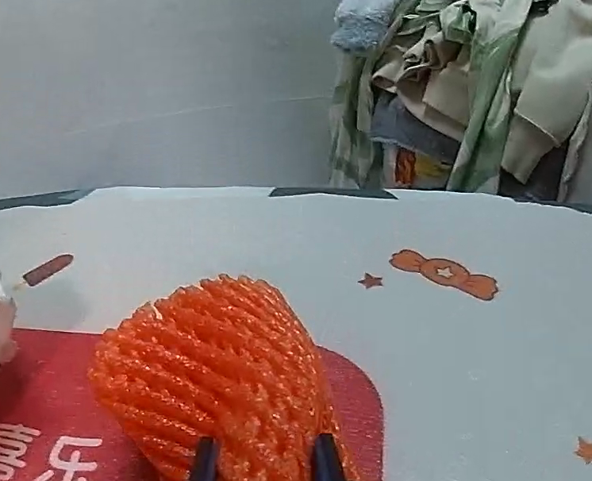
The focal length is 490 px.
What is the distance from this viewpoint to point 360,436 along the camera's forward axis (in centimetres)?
17.0

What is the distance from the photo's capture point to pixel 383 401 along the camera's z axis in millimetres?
184

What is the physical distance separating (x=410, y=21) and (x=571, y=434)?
2.225 ft

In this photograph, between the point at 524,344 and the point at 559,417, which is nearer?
the point at 559,417

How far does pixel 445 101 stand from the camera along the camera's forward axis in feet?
1.91

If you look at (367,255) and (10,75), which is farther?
(10,75)

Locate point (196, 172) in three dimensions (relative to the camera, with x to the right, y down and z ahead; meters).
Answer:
(-0.215, -0.153, 1.054)

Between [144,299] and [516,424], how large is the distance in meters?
0.19

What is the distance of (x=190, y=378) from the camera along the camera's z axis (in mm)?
128

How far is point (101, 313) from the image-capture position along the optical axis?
24.4 centimetres

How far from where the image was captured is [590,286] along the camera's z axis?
244mm

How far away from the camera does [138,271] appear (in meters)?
0.28

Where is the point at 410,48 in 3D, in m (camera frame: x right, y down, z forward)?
(0.176, -0.301, 0.701)

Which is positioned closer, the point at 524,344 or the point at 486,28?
the point at 524,344

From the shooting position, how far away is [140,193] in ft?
1.24

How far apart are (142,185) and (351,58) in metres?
0.52

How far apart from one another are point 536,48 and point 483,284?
0.39 metres

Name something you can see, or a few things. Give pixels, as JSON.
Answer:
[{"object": "orange foam net sleeve", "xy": [233, 412]}]
